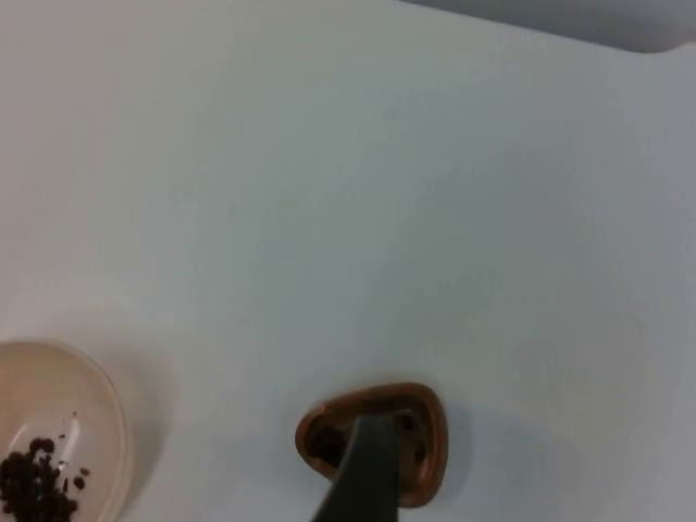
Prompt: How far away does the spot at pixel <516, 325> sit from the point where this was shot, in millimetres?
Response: 459 millimetres

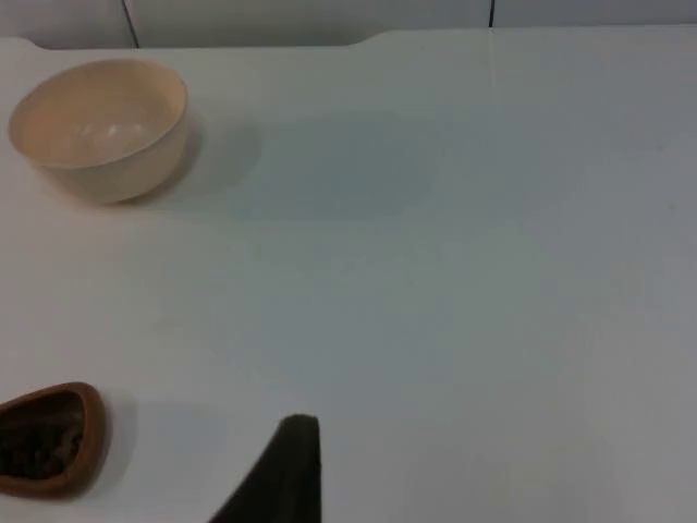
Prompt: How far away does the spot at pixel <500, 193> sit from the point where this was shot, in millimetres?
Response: 561 millimetres

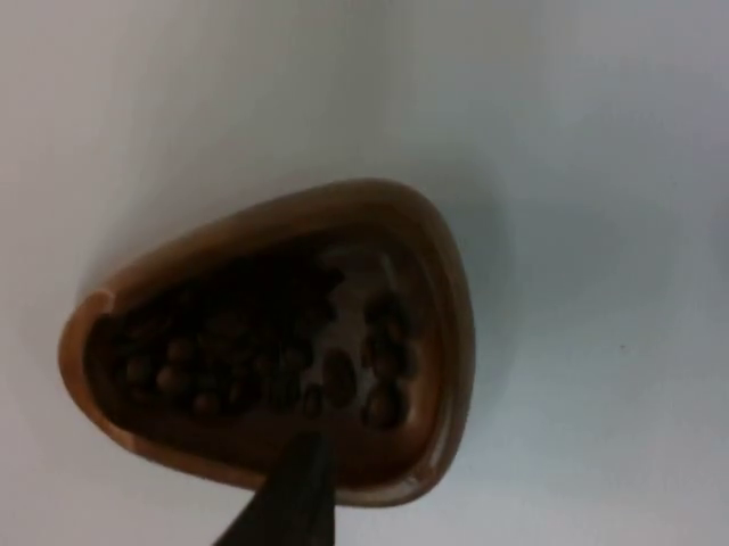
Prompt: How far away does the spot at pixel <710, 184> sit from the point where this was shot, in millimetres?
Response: 173 millimetres

